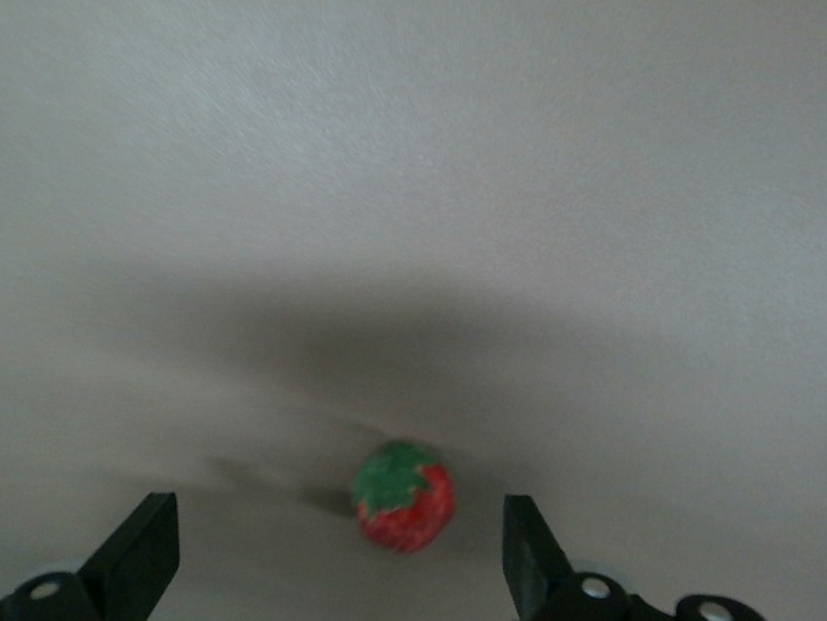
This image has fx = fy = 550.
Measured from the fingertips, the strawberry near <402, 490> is 22 millimeters away.
